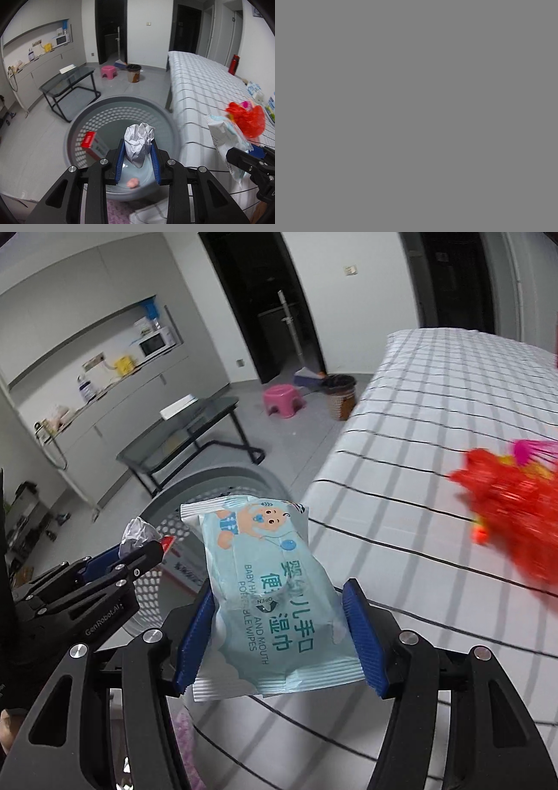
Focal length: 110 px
Question: Please tell me the depth of the grey laundry basket at (x=75, y=124) as seen from the camera.
[A] 7.7 centimetres
[B] 11.2 centimetres
[C] 23.9 centimetres
[D] 16.4 centimetres
Answer: C

Question: Is the separation between the crumpled paper ball at (x=139, y=142) and the camera under 5.7 centimetres?
[A] No
[B] Yes
Answer: A

Question: Can you tell how far point (x=83, y=151) is from the camera?
[A] 25.1 centimetres
[B] 52.0 centimetres
[C] 12.1 centimetres
Answer: A

Question: Work out whether point (x=83, y=45) or point (x=134, y=73) is the more distant one.
[A] point (x=83, y=45)
[B] point (x=134, y=73)
Answer: A

Question: Tell me the distance from the camera to point (x=93, y=74).
[A] 296.2 centimetres
[B] 204.3 centimetres
Answer: B

Question: Tell me which of point (x=126, y=104) and point (x=93, y=171) is more distant from the lens.
[A] point (x=93, y=171)
[B] point (x=126, y=104)
Answer: B

